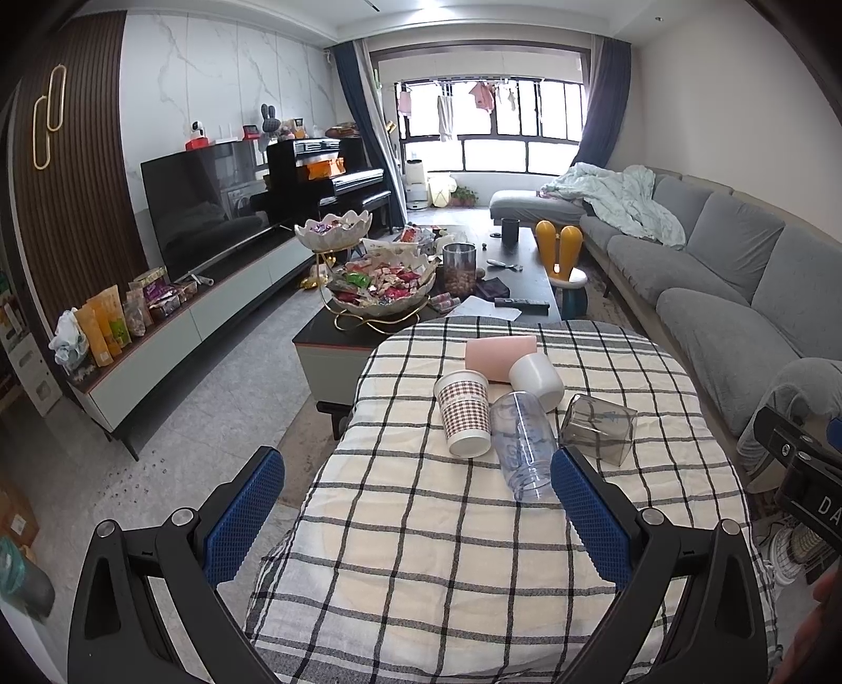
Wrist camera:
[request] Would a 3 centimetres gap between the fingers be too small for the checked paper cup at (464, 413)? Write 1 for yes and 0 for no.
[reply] 1
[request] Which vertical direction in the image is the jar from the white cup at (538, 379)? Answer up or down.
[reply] up
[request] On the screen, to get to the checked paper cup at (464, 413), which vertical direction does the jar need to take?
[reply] down
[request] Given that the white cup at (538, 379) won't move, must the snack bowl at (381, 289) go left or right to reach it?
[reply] right
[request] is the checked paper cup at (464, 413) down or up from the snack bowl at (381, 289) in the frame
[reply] down
